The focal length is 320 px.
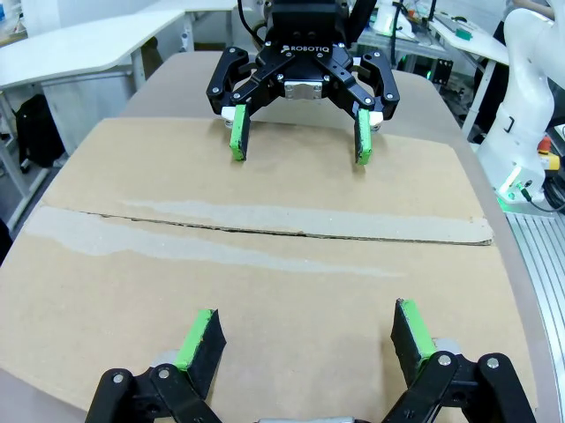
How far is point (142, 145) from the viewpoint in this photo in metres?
0.256

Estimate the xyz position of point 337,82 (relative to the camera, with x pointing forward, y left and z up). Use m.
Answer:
(0.250, -0.041, 0.123)

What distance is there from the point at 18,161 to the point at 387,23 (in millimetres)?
2236

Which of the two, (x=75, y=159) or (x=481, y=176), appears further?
(x=481, y=176)

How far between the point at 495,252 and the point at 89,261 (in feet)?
0.927

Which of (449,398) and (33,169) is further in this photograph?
(33,169)

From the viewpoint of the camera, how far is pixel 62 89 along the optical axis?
1.282 meters

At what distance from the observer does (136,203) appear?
0.697 feet

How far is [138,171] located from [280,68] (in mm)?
146

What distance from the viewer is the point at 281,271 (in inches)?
7.28

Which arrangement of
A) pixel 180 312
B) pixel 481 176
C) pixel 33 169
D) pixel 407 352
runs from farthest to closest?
1. pixel 33 169
2. pixel 481 176
3. pixel 180 312
4. pixel 407 352

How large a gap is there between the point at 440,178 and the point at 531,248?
1.420 ft

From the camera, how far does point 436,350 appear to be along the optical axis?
97 millimetres

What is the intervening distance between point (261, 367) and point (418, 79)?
0.691 m

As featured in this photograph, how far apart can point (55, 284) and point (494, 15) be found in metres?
3.225

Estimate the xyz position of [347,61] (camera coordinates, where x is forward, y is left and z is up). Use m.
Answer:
(0.249, -0.051, 0.145)

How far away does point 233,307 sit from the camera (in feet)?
0.551

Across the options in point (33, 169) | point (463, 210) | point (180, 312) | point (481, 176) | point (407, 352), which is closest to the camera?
point (407, 352)

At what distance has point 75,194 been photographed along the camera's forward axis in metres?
0.216

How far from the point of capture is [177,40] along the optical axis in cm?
218.8

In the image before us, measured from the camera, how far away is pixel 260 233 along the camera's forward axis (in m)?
0.202

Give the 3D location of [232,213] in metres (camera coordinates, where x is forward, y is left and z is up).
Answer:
(0.211, 0.038, 0.009)

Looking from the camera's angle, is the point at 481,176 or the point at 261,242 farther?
the point at 481,176
